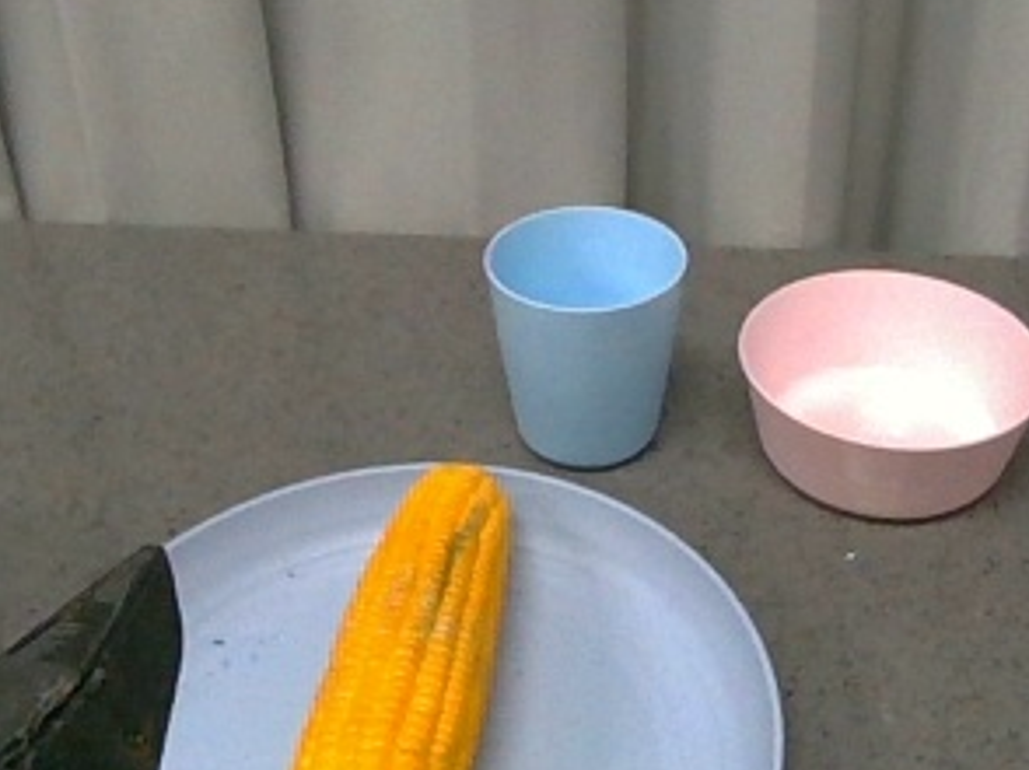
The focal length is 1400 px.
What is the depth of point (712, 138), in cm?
70.2
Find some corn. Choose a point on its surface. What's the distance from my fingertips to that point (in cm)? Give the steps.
Where the fingertips would meet: pixel (720, 581), depth ≈ 10.0 cm
Corn: pixel (404, 684), depth ≈ 39.1 cm
Forward = object depth − fingertip depth = 39.1 − 10.0 = 29.1 cm
Right of the fingertips ≈ -6.6 cm
Down from the fingertips ≈ 9.4 cm
Distance = √(forward² + right² + down²) = √(29.1² + (-6.6)² + 9.4²) = 31.3 cm
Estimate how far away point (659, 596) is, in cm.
47.4
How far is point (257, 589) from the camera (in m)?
0.486
